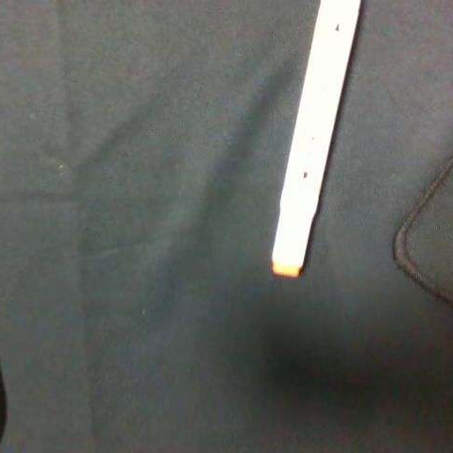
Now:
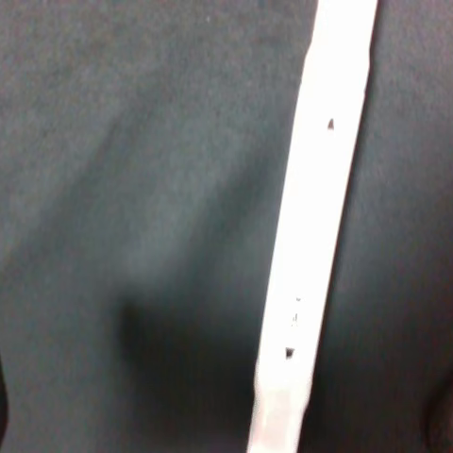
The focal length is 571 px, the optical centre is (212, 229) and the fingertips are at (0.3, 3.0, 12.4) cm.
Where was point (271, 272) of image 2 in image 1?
[294, 131]
